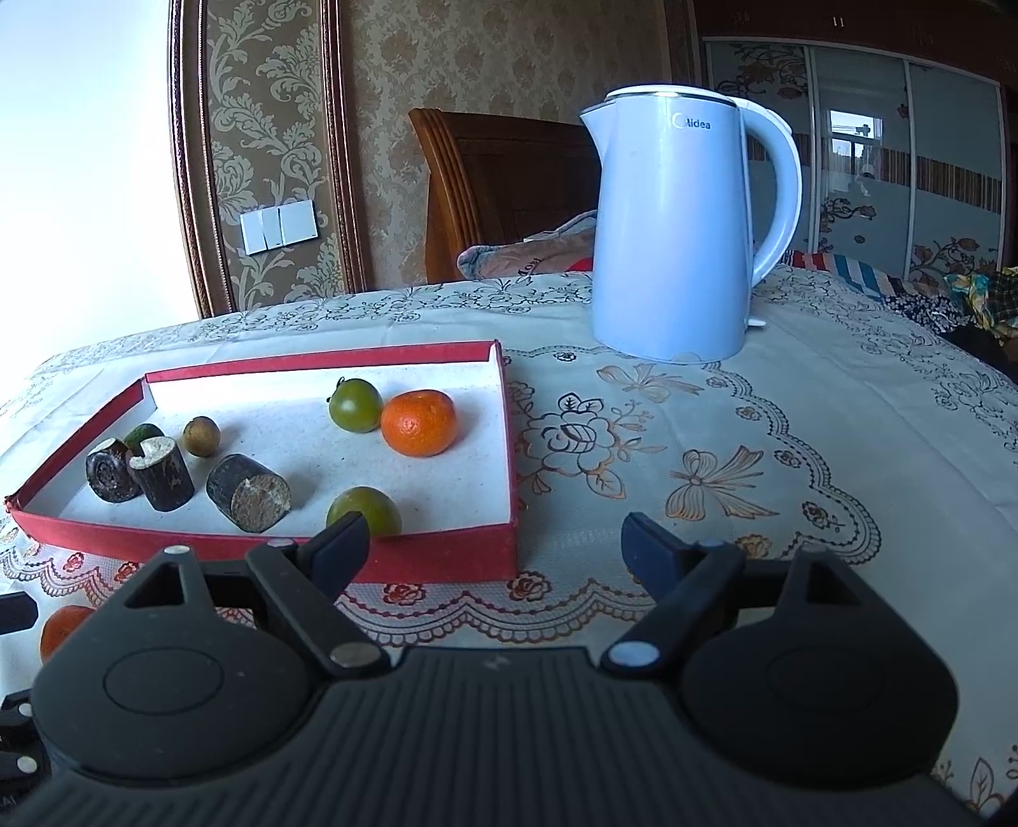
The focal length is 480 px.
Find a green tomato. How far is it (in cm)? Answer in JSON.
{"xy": [355, 403], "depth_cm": 28.2}
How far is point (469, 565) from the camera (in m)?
0.18
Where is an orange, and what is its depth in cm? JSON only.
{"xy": [418, 420], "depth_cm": 25.5}
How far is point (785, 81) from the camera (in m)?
2.28
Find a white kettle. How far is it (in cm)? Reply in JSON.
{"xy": [676, 268], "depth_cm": 35.1}
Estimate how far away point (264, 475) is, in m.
0.21
